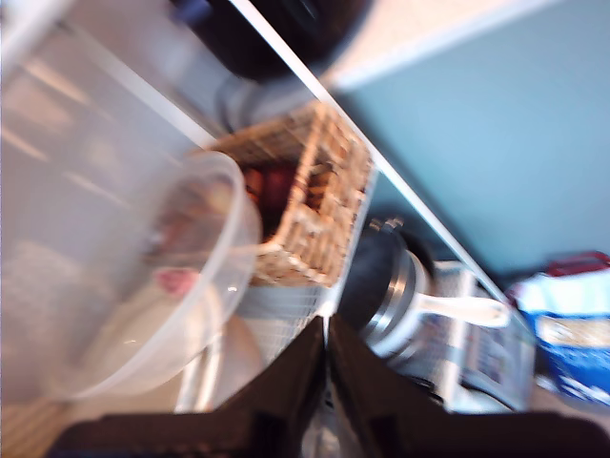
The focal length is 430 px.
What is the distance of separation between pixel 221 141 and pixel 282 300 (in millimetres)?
258

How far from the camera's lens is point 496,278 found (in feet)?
2.962

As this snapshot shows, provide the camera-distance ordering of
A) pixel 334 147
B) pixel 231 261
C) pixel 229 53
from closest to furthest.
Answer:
pixel 231 261 → pixel 334 147 → pixel 229 53

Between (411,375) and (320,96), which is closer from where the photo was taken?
(320,96)

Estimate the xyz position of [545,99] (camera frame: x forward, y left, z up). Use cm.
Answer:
(48.6, -25.8, 15.5)

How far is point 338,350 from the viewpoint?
10.6 centimetres

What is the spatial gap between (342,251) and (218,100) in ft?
1.349

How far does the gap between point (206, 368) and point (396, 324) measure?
32.9 cm

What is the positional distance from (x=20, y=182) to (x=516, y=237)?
0.750 meters

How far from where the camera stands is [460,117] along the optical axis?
1.793 feet

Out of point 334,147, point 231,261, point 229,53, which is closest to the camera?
point 231,261

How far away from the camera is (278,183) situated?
53.3 cm

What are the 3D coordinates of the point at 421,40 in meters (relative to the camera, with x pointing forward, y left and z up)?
(0.465, -0.114, 0.212)

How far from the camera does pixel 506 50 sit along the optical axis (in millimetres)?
444

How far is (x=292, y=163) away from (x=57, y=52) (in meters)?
0.345

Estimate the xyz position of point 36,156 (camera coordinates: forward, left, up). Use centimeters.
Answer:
(56.0, 36.0, 10.4)

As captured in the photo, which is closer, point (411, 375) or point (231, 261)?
point (231, 261)

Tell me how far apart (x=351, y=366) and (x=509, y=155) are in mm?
565

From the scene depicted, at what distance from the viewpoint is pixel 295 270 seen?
44.0cm

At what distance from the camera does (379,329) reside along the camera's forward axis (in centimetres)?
62.9

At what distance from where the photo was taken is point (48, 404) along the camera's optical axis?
54.4 cm

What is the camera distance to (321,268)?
0.444m

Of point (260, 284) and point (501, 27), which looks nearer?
point (501, 27)
